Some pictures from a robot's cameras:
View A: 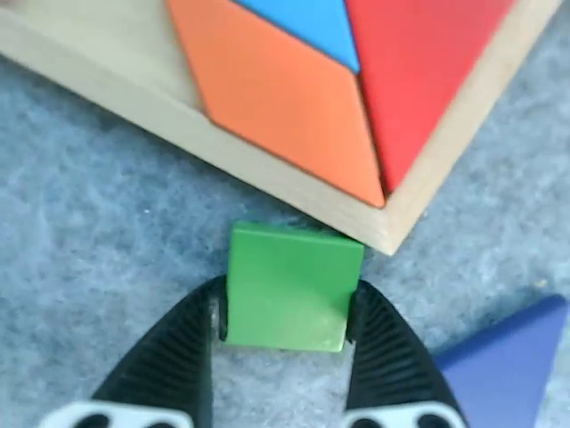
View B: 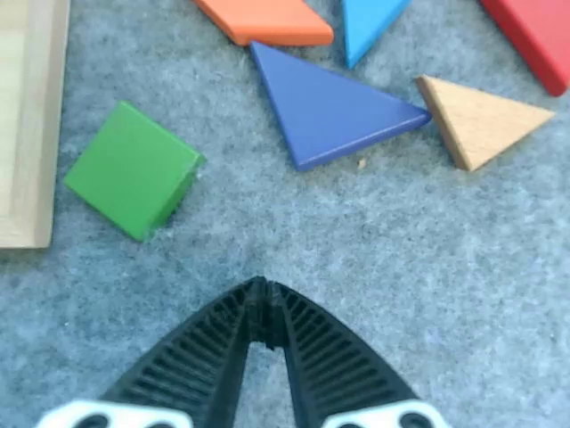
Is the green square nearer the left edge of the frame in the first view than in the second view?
no
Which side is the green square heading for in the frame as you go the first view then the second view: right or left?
left
